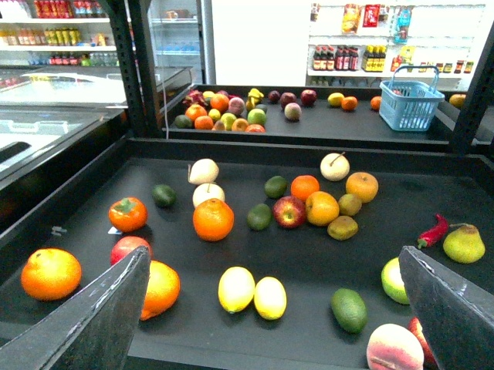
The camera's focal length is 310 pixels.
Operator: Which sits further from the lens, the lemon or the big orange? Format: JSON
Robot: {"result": "big orange"}
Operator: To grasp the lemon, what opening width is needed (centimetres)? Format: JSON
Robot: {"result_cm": 6.0}
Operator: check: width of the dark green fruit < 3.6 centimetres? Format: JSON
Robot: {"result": false}
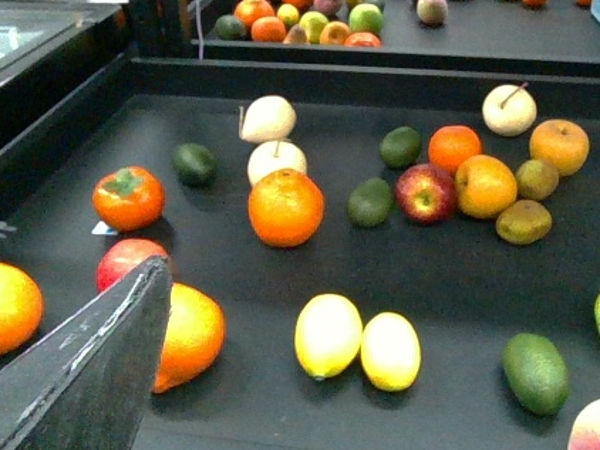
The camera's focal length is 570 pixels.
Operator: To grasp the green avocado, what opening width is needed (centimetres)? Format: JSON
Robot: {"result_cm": 5.8}
